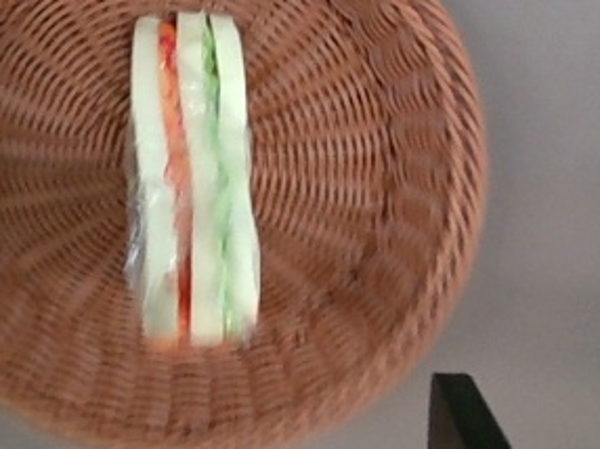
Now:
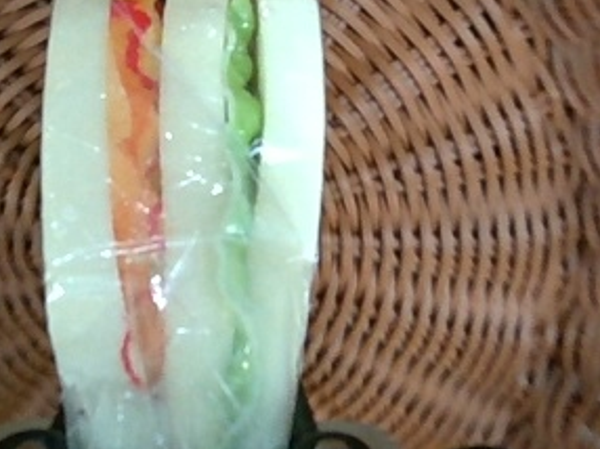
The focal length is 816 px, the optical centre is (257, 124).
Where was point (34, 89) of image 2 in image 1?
[111, 82]
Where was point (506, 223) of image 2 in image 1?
[350, 142]
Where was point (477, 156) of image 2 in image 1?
[332, 108]
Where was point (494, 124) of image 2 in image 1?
[340, 91]
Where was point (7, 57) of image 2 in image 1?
[96, 68]
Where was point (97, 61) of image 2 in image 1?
[148, 69]
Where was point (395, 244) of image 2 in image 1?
[293, 154]
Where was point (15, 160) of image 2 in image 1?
[101, 121]
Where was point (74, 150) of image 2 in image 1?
[141, 105]
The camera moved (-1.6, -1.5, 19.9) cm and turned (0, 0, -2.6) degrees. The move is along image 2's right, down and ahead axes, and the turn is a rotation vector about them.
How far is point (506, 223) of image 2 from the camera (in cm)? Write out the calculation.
Same point in image 1: (350, 142)
Lens distortion: small
Without the rotation = (350, 142) rotated by (0, 0, 2.6) degrees = (349, 146)
Parallax in x = 349 - 506 = -157 px
Pixels from centre = 349 - 257 = 92 px
Depth = (focal length · move right - pixels from centre · move ahead) / parallax = (816 · (-1.6) - 92 · 19.9) / (-157) = (-1305.6 - 1830.8) / (-157) = -3136.4 / (-157) = 20.0 cm
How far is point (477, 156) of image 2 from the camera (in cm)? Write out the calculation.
Same point in image 1: (332, 108)
Lens distortion: small
Without the rotation = (332, 108) rotated by (0, 0, 2.6) degrees = (333, 111)
Parallax in x = 333 - 477 = -144 px
Pixels from centre = 333 - 257 = 76 px
Depth = (focal length · move right - pixels from centre · move ahead) / parallax = (816 · (-1.6) - 76 · 19.9) / (-144) = (-1305.6 - 1512.4) / (-144) = -2818 / (-144) = 19.6 cm
